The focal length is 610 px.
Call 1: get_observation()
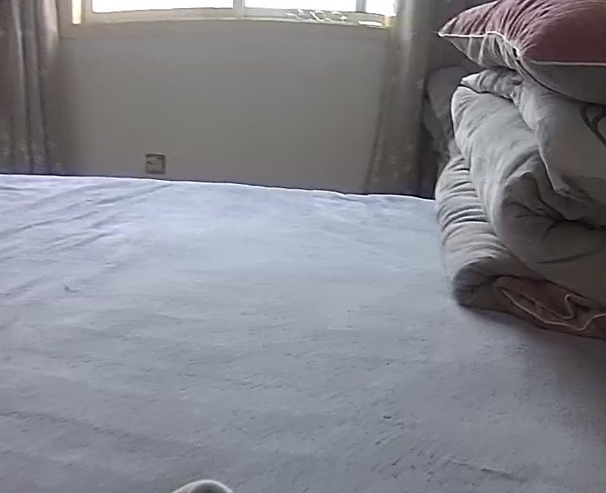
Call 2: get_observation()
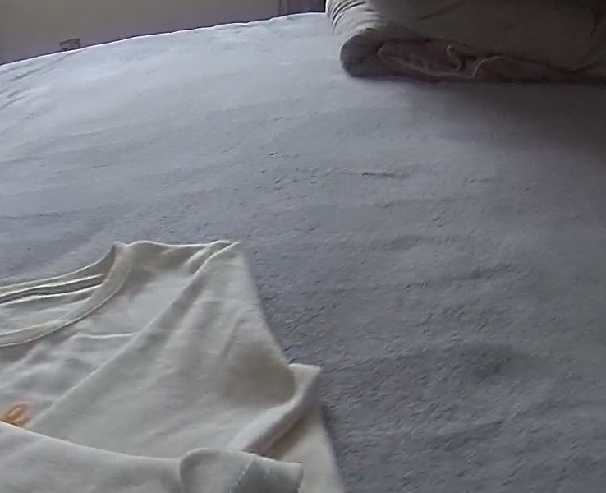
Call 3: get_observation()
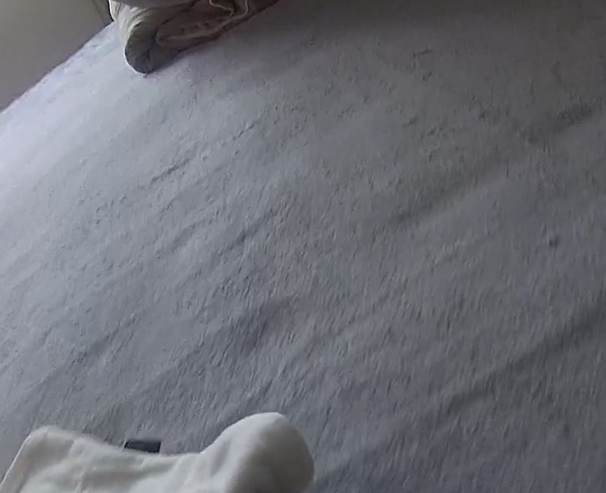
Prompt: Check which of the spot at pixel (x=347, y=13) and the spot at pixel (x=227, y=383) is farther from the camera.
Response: the spot at pixel (x=347, y=13)

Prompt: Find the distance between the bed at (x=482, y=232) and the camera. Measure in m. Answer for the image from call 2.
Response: 0.427 m

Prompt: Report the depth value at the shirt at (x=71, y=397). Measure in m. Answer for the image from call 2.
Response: 0.295 m

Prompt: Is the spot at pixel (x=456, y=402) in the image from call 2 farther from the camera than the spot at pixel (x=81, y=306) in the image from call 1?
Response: nope

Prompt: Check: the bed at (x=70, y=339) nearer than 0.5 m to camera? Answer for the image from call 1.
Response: nope

